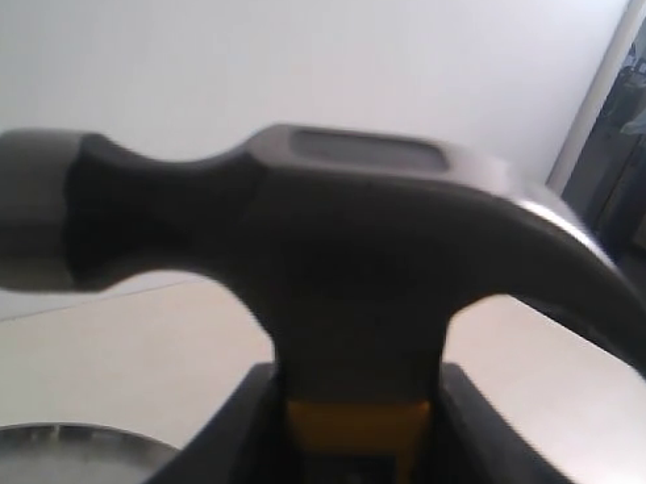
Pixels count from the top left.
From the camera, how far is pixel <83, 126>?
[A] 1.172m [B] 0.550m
B

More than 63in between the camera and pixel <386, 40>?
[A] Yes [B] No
B

